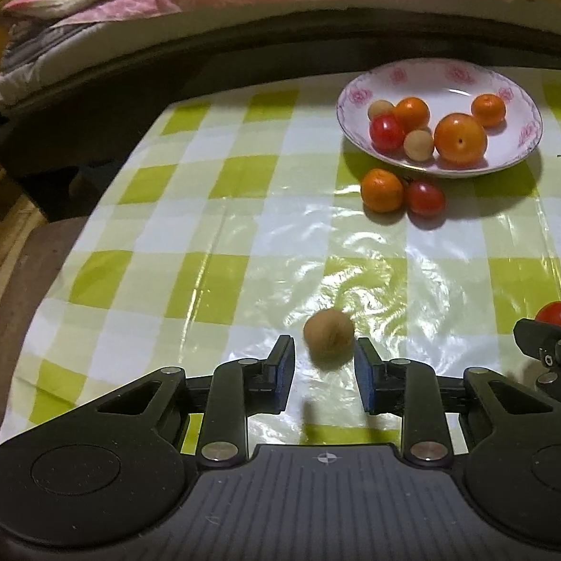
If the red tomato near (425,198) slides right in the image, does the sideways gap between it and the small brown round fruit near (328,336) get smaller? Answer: no
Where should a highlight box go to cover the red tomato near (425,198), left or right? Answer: right
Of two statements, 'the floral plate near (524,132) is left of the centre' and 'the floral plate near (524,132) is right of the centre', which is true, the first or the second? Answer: the second
